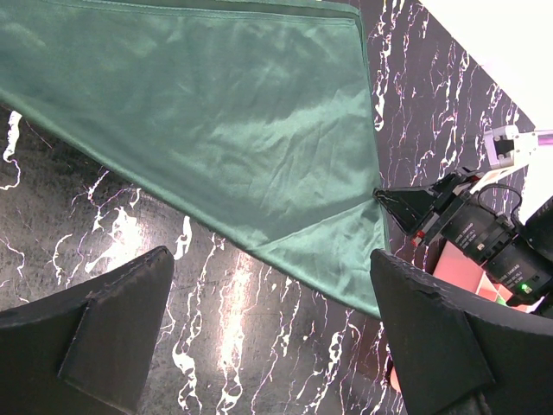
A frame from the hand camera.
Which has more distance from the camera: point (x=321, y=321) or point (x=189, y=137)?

point (x=321, y=321)

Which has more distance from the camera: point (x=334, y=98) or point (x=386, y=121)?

point (x=386, y=121)

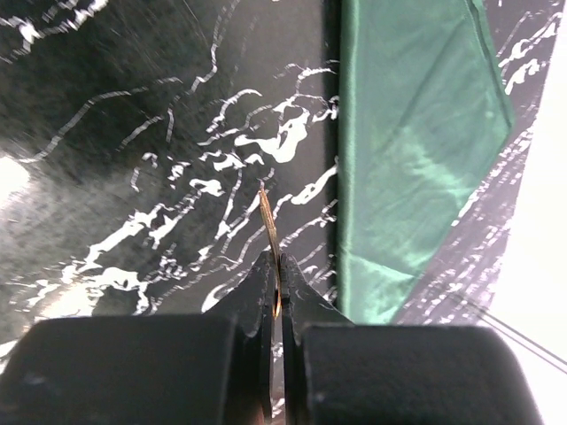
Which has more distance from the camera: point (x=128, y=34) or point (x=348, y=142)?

point (x=348, y=142)

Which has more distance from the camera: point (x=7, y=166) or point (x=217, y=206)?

point (x=217, y=206)

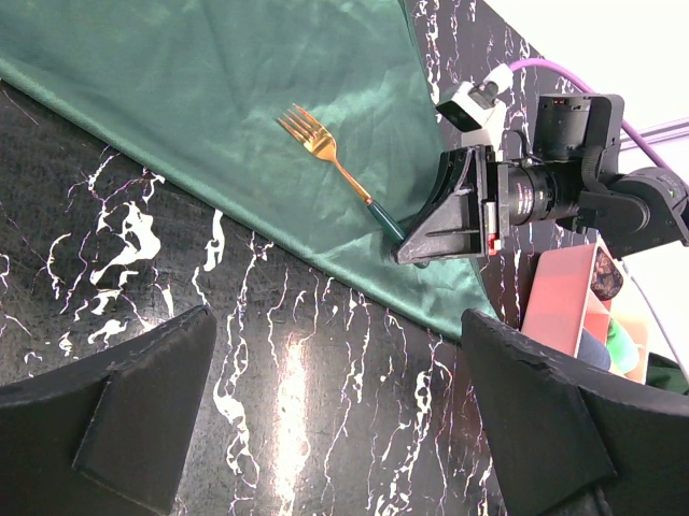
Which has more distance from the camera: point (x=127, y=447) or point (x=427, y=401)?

point (x=427, y=401)

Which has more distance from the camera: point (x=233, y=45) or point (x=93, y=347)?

point (x=233, y=45)

